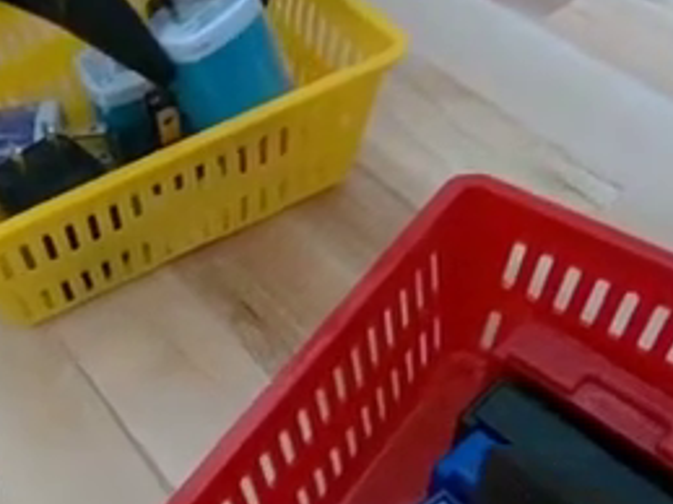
Can you tell if point (x=630, y=105) is more than 0.15 meters away from the camera?
[A] Yes
[B] No

[A] Yes

depth from camera for point (x=146, y=201)
[A] 0.25 meters
[B] 0.53 meters

[A] 0.25 meters

Find the real distance, not the image one, between point (x=422, y=102) and point (x=409, y=164).
[A] 0.03 meters
[B] 0.07 meters

[A] 0.03 meters

Which would the camera see as farther away: point (x=422, y=102) or point (x=126, y=284)?
[A] point (x=126, y=284)
[B] point (x=422, y=102)

[B] point (x=422, y=102)

